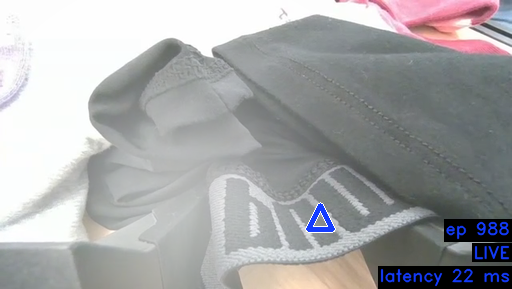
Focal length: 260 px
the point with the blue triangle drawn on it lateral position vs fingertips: right 0.8 centimeters
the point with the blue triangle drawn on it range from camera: 7.4 centimeters
